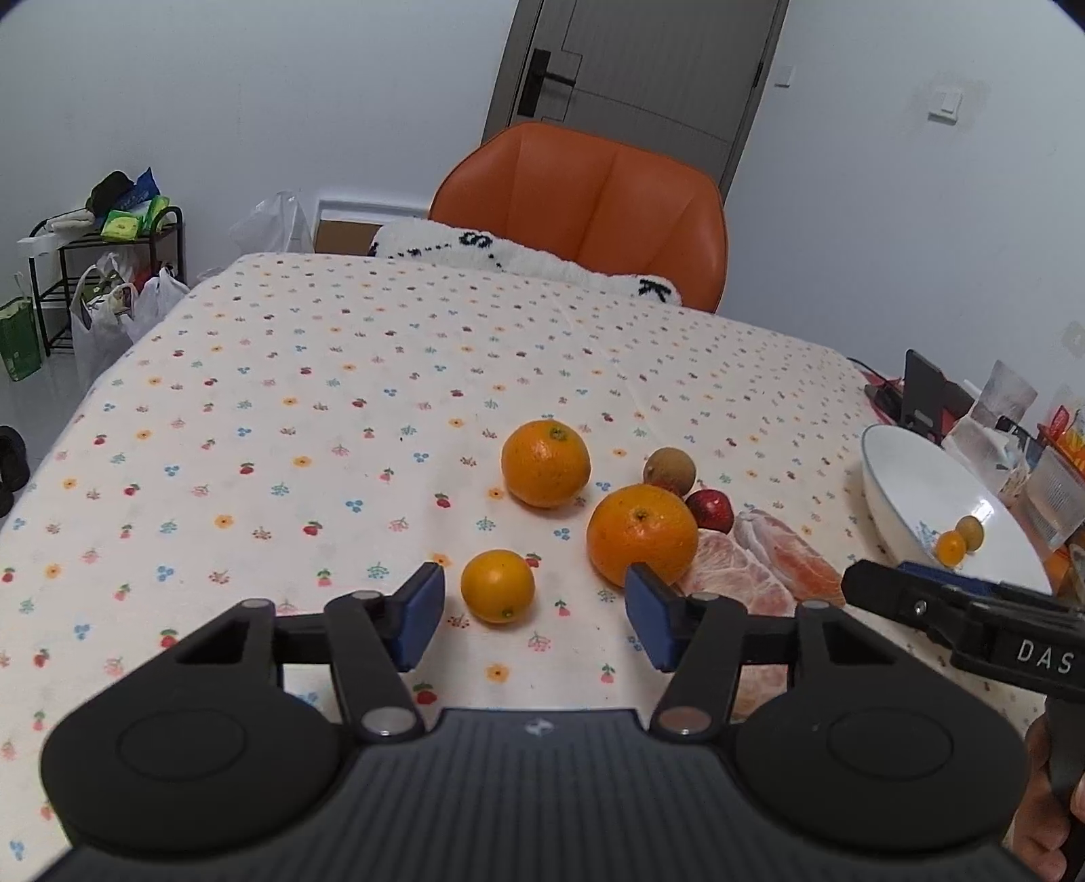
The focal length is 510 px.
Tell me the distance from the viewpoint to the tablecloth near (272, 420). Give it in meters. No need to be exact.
0.22 m
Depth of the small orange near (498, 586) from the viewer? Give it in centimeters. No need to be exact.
16 cm
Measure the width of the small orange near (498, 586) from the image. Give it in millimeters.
25 mm
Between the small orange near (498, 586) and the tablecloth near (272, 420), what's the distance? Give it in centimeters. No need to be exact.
14 cm
